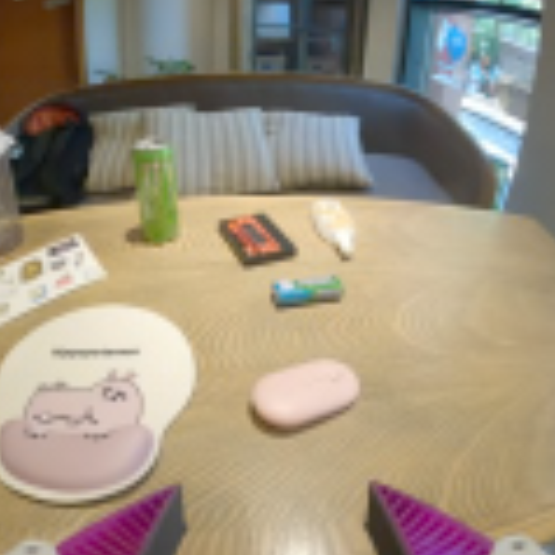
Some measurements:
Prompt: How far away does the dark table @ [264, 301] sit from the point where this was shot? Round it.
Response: I can't tell, because I don't see any dark table.

Prompt: Where in the image can you see a round wooden table?
Response: [445, 319]

Prompt: How much distance separates the camera from pixel [72, 263]? Round it.
Response: About 55 centimetres.

Prompt: Locate the paper sheet and estimate the distance from the camera (cm).
Response: [34, 282], 51 centimetres

Prompt: Locate a round mouse mat with one point.
Response: [90, 408]

Prompt: What's the z-distance of pixel [524, 34] from the camera? Round it.
Response: 129 centimetres from the camera.

